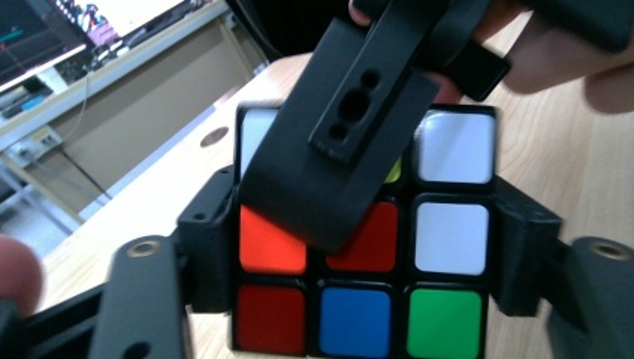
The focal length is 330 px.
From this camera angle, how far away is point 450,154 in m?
0.077

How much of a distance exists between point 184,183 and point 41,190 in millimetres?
1256

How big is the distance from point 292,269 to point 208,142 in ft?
1.436

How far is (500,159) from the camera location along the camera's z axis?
23.0 centimetres

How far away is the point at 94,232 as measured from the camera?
0.407 m

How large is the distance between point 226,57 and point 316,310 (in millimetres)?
1919

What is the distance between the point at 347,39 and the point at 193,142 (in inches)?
18.42

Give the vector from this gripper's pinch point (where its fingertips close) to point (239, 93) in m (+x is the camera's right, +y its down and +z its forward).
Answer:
(-0.149, -0.158, 0.476)

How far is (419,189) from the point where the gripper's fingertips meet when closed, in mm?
37

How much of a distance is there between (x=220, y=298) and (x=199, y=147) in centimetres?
43.8

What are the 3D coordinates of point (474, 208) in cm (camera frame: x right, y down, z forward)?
(3.7, 0.7, 7.7)

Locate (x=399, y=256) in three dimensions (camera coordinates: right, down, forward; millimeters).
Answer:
(20, 18, 77)

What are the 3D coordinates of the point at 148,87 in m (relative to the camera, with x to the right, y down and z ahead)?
(-0.784, -0.430, 1.509)

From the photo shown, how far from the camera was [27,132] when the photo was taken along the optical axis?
3.987 feet

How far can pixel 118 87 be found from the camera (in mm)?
1417

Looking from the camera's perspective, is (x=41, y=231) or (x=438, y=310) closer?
(x=438, y=310)

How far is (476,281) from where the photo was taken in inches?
2.99

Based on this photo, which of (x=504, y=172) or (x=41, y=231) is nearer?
(x=504, y=172)

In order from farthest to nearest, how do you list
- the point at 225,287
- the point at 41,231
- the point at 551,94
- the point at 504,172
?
the point at 41,231 > the point at 551,94 > the point at 504,172 > the point at 225,287

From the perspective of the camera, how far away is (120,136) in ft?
4.750

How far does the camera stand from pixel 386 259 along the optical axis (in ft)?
0.253

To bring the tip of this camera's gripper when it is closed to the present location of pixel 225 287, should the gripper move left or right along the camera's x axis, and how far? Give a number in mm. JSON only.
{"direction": "left", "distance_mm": 31}

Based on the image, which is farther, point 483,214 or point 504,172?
point 504,172

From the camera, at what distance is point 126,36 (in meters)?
1.750

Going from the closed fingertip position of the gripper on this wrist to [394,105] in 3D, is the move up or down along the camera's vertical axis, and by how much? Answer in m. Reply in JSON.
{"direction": "up", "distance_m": 0.020}

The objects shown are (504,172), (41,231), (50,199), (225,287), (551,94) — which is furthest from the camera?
(41,231)

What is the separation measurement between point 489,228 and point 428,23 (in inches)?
1.97
